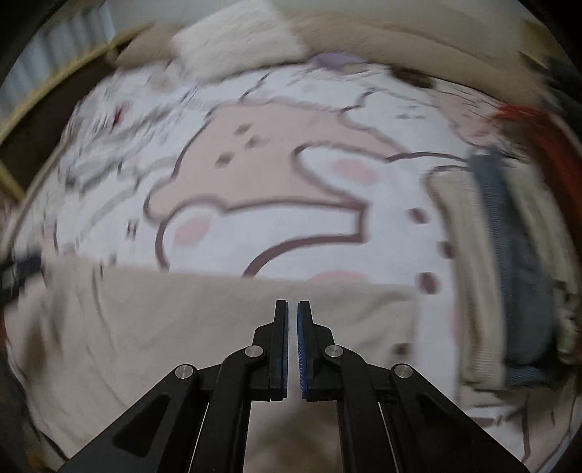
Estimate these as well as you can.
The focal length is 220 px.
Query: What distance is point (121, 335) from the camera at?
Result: Relative to the camera, point (121, 335) sits at a depth of 0.168 m.
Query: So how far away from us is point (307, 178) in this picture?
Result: The scene depth at point (307, 178) is 0.267 m.
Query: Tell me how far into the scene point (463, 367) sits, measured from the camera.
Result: From where the picture was taken, point (463, 367) is about 0.144 m away.
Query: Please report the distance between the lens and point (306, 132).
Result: As far as I can tell, point (306, 132) is 0.318 m from the camera.
